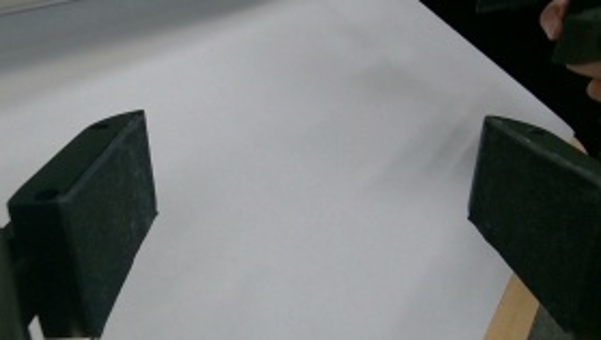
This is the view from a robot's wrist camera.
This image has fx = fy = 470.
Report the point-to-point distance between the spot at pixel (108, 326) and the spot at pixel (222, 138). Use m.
Roughly 0.118 m.
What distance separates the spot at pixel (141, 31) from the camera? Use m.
Roughly 0.284 m.
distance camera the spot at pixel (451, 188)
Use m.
Roughly 0.326 m.
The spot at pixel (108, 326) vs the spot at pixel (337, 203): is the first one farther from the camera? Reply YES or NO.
NO.
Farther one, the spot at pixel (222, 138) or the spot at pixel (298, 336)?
The spot at pixel (222, 138).
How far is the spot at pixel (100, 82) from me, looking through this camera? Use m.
Roughly 0.245 m.
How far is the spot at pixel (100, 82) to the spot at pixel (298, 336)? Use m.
Roughly 0.165 m.
